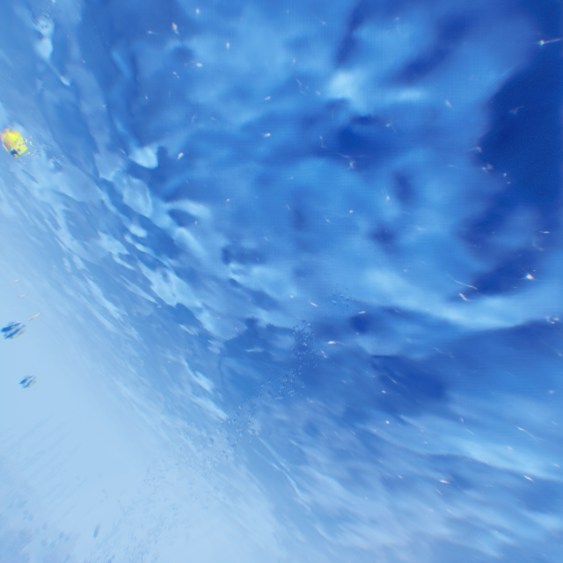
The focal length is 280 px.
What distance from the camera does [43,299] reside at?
107 feet

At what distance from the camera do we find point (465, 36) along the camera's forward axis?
467cm

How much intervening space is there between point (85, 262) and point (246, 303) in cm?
1457

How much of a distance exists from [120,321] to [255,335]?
567 inches

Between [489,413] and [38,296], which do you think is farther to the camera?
[38,296]

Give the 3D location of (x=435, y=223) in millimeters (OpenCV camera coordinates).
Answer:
(3412, -1300, 6258)

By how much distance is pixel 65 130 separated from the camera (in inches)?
503

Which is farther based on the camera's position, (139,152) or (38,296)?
(38,296)

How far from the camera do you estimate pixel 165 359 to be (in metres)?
19.8

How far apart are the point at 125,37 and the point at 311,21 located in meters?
6.32

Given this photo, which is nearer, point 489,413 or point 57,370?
point 489,413

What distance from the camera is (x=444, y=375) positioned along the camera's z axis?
26.2 ft

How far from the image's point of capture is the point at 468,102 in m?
5.03

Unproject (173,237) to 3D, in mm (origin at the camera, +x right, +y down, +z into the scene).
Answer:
(-4633, -1910, 12102)

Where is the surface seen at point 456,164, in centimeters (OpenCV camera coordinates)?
(346, -230, 555)

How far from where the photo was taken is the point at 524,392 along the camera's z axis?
22.9 ft

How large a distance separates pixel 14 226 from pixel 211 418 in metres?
24.0

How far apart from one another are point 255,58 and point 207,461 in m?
31.1

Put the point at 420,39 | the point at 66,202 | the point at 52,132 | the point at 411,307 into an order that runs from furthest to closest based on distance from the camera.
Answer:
the point at 66,202 → the point at 52,132 → the point at 411,307 → the point at 420,39

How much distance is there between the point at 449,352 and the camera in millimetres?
7562

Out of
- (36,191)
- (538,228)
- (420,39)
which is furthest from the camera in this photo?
(36,191)

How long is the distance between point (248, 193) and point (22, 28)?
38.6ft

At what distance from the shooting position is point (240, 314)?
1212 centimetres
